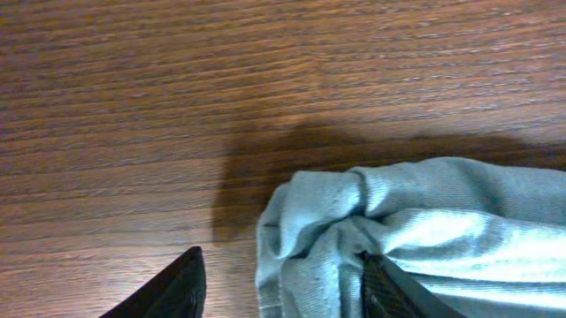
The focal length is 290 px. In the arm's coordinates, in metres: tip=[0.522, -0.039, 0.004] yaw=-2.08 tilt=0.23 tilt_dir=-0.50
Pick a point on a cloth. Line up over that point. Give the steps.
Cloth: pixel (461, 216)
Going straight down, the gripper lands at: (280, 260)
Error right in the picture ≈ 0.055 m
Error up in the picture ≈ 0.018 m
Picture right, in the arm's axes = (cos(yaw), sin(yaw)) = (cos(-2.08), sin(-2.08)) = (-0.487, -0.873)
Picture up, in the arm's axes = (-sin(yaw), cos(yaw)) = (0.873, -0.487)
Move = error right × picture right + error up × picture up = 0.055 × (-0.487, -0.873) + 0.018 × (0.873, -0.487) = (-0.011, -0.057) m
Target = tip + move = (0.522, -0.039) + (-0.011, -0.057) = (0.511, -0.096) m
Length of the move = √((-0.011)² + (-0.057)²) = 0.058 m
Lined up already (within 0.02 m)? 0.058 ≥ 0.02, so no
